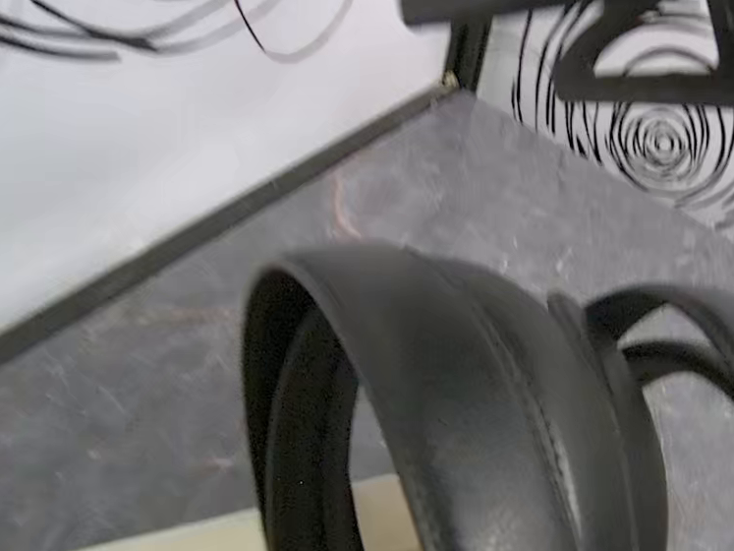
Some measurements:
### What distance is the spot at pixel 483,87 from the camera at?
66.3cm

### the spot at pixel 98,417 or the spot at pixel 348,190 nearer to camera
The spot at pixel 98,417

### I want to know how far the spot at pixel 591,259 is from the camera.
47.5cm

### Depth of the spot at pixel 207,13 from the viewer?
42.3cm

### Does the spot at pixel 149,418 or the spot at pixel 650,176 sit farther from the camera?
The spot at pixel 650,176

